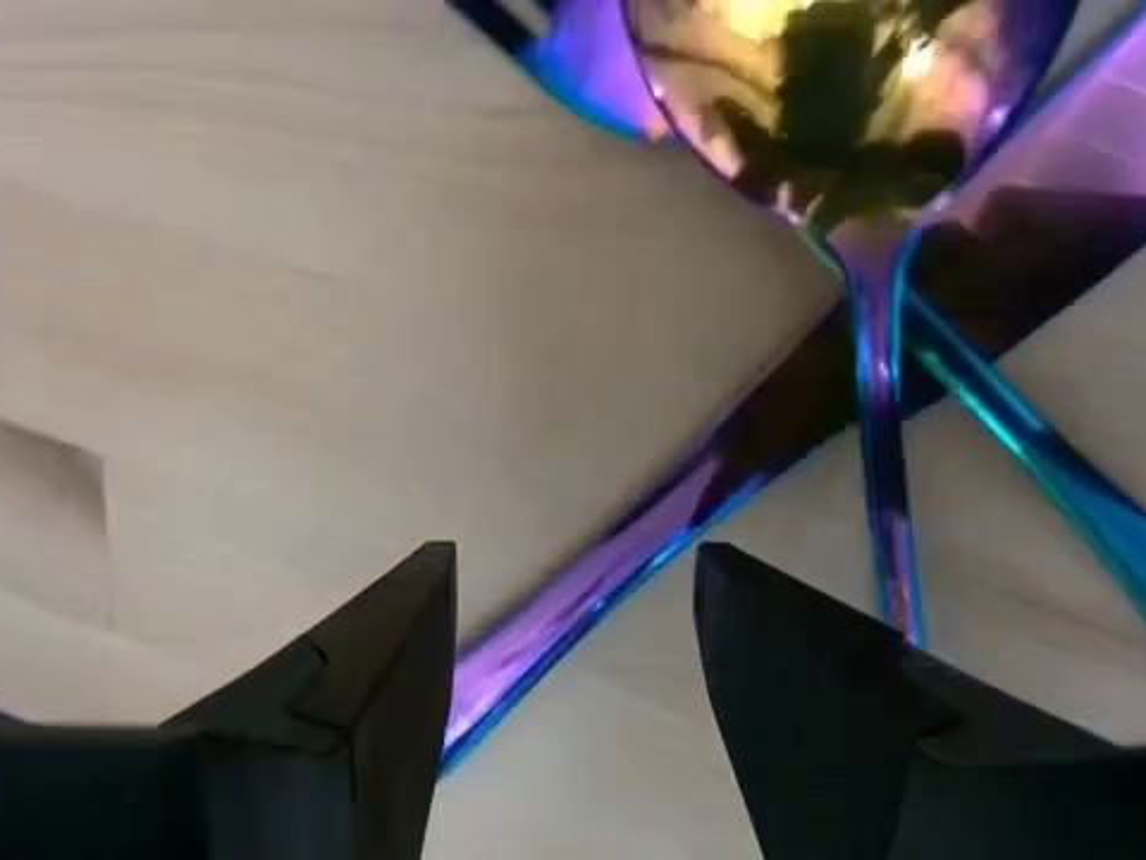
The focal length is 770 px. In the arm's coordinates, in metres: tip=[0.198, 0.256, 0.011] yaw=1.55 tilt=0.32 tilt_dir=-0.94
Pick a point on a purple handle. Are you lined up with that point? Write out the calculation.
Purple handle: pixel (693, 505)
Going straight down, the gripper lands at: (594, 510)
Offset right in the picture ≈ 0.014 m
Offset up in the picture ≈ 0.004 m
Picture right, in the arm's axes = (cos(yaw), sin(yaw)) = (cos(1.55), sin(1.55)) = (0.021, 1.000)
Picture up, in the arm's axes = (-sin(yaw), cos(yaw)) = (-1.000, 0.021)
Move = offset right × picture right + offset up × picture up = 0.014 × (0.021, 1.000) + 0.004 × (-1.000, 0.021) = (-0.004, 0.014) m
New position = tip + move = (0.198, 0.256) + (-0.004, 0.014) = (0.194, 0.270) m
Length of the move = √((-0.004)² + 0.014²) = 0.015 m
Lined up (within 0.02 m)? 0.015 < 0.02, so yes
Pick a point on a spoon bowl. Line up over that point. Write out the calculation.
Spoon bowl: pixel (824, 99)
Going straight down, the gripper lands at: (594, 510)
Offset right in the picture ≈ 0.021 m
Offset up in the picture ≈ 0.060 m
Picture right, in the arm's axes = (cos(yaw), sin(yaw)) = (cos(1.55), sin(1.55)) = (0.021, 1.000)
Picture up, in the arm's axes = (-sin(yaw), cos(yaw)) = (-1.000, 0.021)
Move = offset right × picture right + offset up × picture up = 0.021 × (0.021, 1.000) + 0.060 × (-1.000, 0.021) = (-0.060, 0.022) m
New position = tip + move = (0.198, 0.256) + (-0.060, 0.022) = (0.138, 0.278) m
Length of the move = √((-0.060)² + 0.022²) = 0.064 m
Lined up before moving (within 0.02 m)? 0.064 ≥ 0.02, so no
